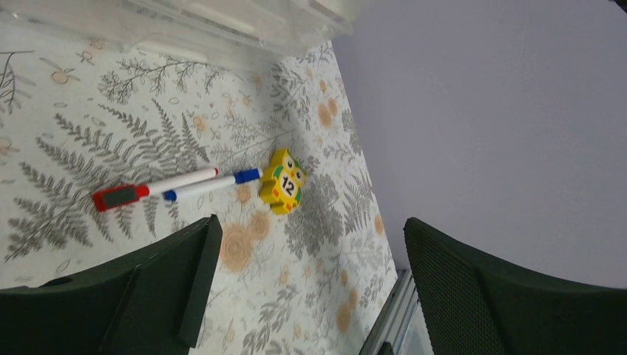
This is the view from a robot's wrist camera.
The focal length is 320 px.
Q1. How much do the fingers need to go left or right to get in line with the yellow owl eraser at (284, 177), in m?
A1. left by 0.033m

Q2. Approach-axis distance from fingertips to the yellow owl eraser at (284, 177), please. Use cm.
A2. approx. 15.2cm

